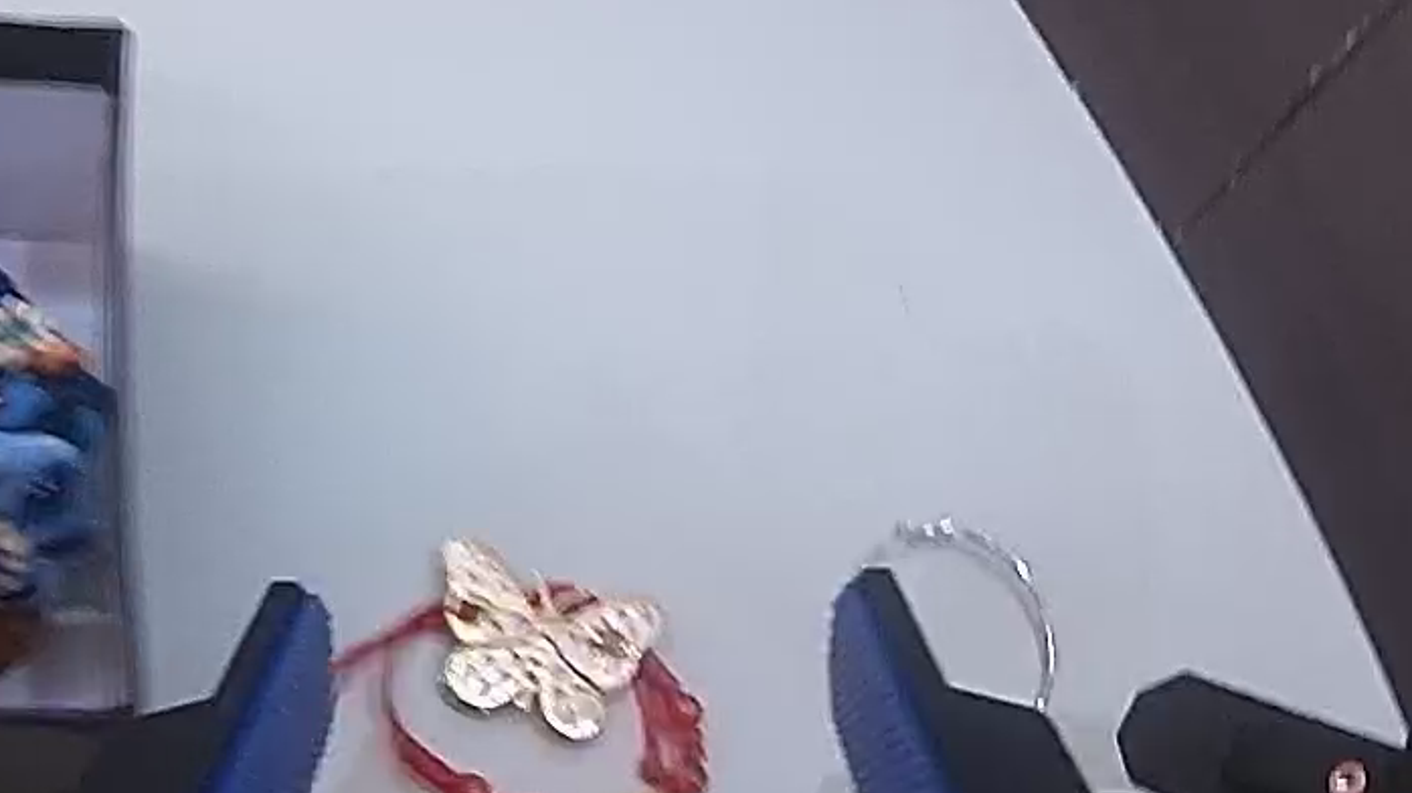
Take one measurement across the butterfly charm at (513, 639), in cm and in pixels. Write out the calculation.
Real size ≈ 3.5 cm
Edge pixels: (446, 617), (632, 679)
Size in the image = √((632 − 446)² + (679 − 617)²) = 196 px
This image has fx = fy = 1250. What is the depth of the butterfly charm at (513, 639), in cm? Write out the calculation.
Depth = focal length × real size ÷ size in the image = 1250 × 3.5 ÷ 196 = 22.3 cm
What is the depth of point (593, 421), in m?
0.250
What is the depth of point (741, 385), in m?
0.267
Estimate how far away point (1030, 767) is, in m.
0.085
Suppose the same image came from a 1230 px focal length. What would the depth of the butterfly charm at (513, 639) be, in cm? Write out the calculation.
Depth = focal length × real size ÷ size in the image = 1230 × 3.5 ÷ 196 = 22.0 cm
